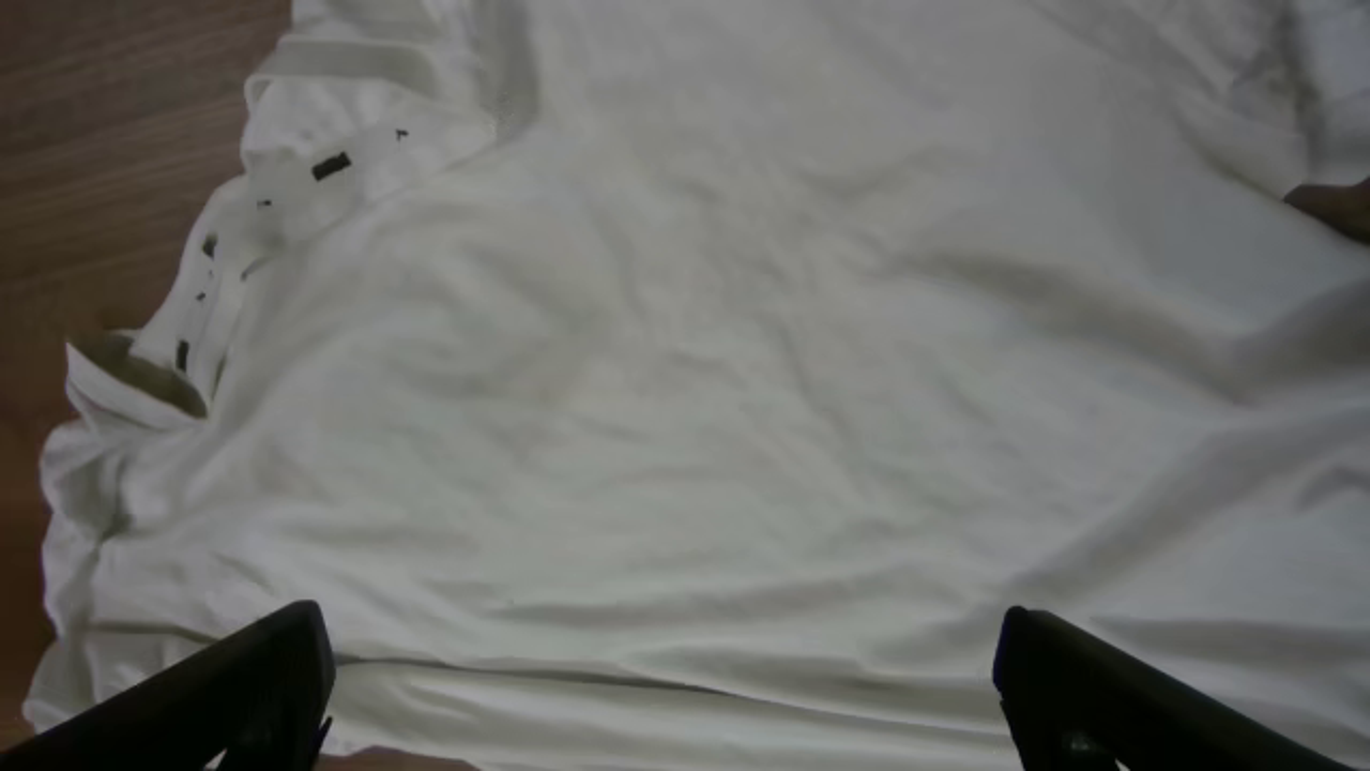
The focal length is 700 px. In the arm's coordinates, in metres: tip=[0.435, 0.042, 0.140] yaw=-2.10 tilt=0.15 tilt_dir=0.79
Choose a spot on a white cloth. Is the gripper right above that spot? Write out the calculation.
White cloth: pixel (793, 333)
Spot straight below the gripper: (744, 318)
Offset right in the picture ~ 0.016 m
Offset up in the picture ~ -0.004 m
Picture right, in the arm's axes = (cos(yaw), sin(yaw)) = (cos(-2.10), sin(-2.10)) = (-0.505, -0.863)
Picture up, in the arm's axes = (-sin(yaw), cos(yaw)) = (0.863, -0.505)
Move = offset right * picture right + offset up * picture up = 0.016 * (-0.505, -0.863) + (-0.004) * (0.863, -0.505) = (-0.012, -0.012) m
New position = tip + move = (0.435, 0.042) + (-0.012, -0.012) = (0.423, 0.030) m
Length of the move = sqrt((-0.012)**2 + (-0.012)**2) = 0.017 m
Lined up (within 0.02 m)? 0.017 < 0.02, so yes
